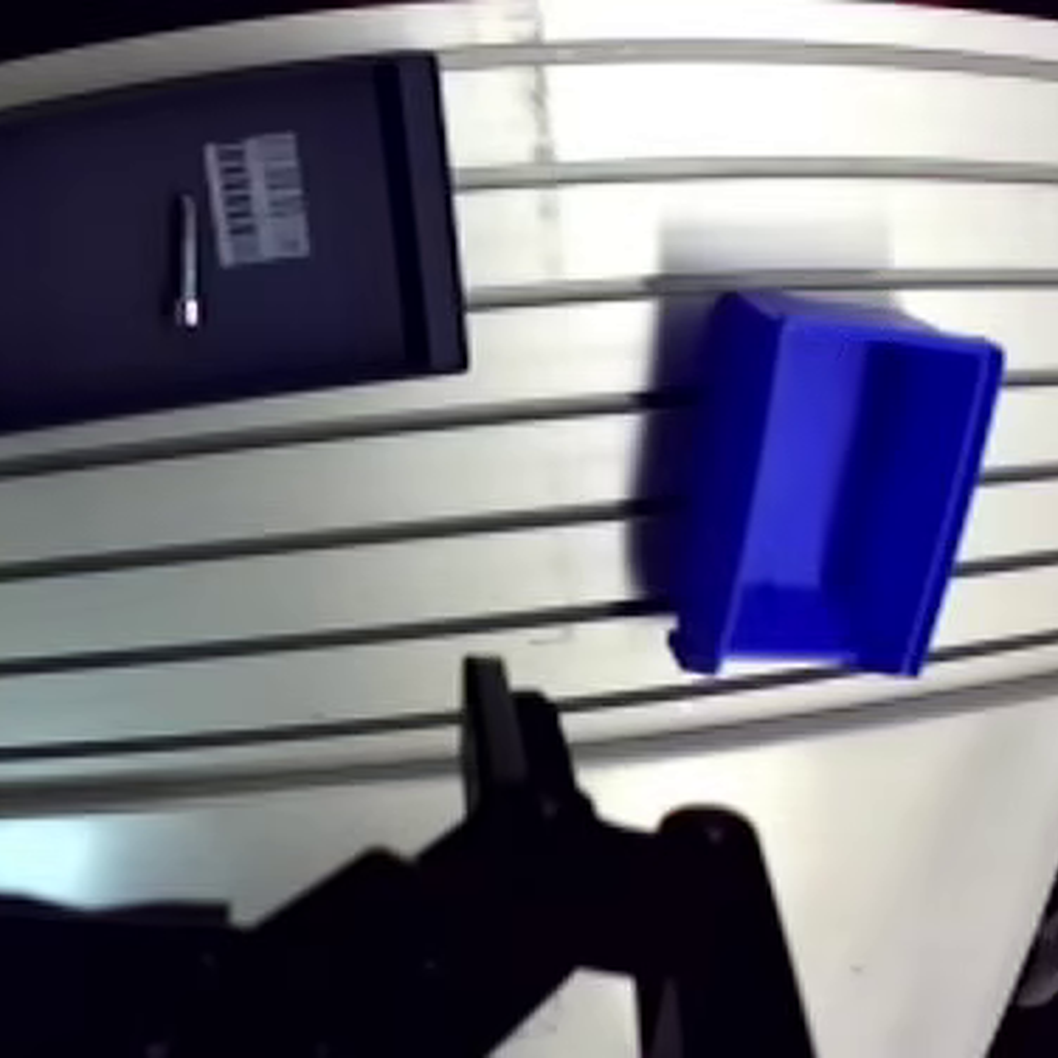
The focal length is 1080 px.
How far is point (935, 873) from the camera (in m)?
0.565
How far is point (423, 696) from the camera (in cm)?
51.0
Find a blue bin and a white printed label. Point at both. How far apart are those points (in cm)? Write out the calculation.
Blue bin: pixel (848, 398), depth ≈ 45.1 cm
White printed label: pixel (257, 204), depth ≈ 40.5 cm
Difference across the image ≈ 26.7 cm
Depth difference = 45.1 - 40.5 = 4.6 cm
Total distance = √(difference across the image² + depth difference²) = √(26.7² + 4.6²) = 27.1 cm
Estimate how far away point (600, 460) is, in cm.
46.3
